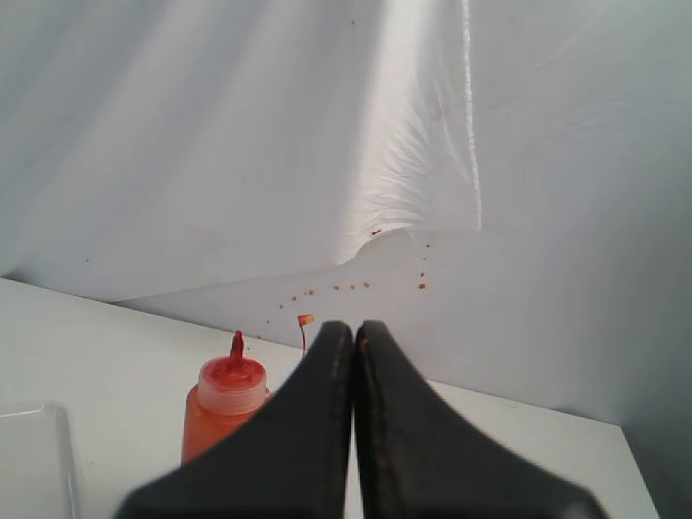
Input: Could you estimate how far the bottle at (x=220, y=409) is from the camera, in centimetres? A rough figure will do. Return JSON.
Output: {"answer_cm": 43}
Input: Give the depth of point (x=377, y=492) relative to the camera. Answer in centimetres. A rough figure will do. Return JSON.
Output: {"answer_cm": 7}
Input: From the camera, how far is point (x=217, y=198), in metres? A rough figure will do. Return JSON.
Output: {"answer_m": 0.79}
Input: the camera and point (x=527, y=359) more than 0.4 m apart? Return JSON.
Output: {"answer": true}
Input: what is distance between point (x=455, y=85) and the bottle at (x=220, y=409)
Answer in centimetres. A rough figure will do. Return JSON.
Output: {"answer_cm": 47}
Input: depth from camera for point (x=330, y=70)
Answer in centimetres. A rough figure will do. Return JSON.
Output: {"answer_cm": 68}
